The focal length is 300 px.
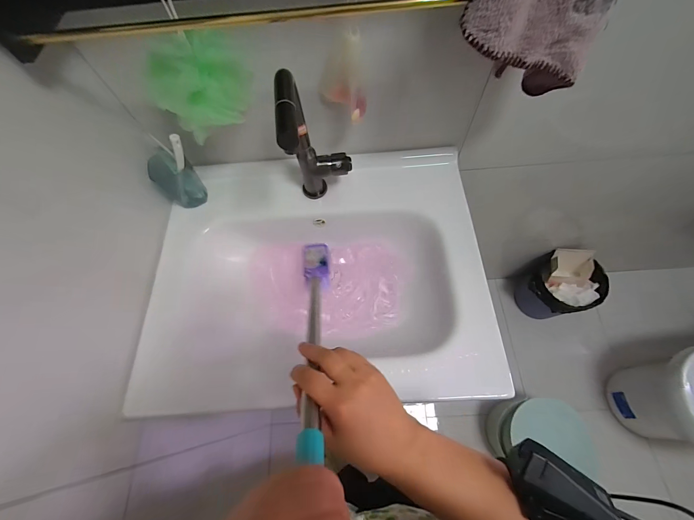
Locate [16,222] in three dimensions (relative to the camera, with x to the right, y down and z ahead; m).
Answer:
(-0.384, -0.043, 0.344)

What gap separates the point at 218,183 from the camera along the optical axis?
0.619 meters

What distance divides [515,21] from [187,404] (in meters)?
0.682

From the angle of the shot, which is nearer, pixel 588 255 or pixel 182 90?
pixel 182 90

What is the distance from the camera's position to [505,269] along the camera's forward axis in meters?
1.390

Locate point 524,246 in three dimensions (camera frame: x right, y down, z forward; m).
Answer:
(0.781, -0.058, 1.308)

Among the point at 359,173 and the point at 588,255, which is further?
the point at 588,255

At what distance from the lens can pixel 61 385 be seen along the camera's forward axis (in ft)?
1.196

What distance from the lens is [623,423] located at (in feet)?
3.981

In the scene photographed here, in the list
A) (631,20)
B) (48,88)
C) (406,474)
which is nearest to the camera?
(406,474)

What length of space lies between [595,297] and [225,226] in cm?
136.7

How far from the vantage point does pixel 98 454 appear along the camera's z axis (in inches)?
15.62

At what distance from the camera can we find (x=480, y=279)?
0.517 m

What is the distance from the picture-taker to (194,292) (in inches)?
22.23

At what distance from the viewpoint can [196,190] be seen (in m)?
0.594

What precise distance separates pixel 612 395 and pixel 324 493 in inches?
62.90

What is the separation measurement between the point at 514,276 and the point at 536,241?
207 millimetres

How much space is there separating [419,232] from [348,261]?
17.0 centimetres

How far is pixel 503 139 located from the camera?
131.4 centimetres

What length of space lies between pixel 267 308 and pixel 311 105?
1.385 feet

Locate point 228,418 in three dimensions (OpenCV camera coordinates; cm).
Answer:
(-21.3, 28.6, 53.3)

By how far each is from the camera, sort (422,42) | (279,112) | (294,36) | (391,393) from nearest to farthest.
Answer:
(391,393), (279,112), (294,36), (422,42)

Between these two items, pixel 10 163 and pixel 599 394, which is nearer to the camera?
pixel 10 163
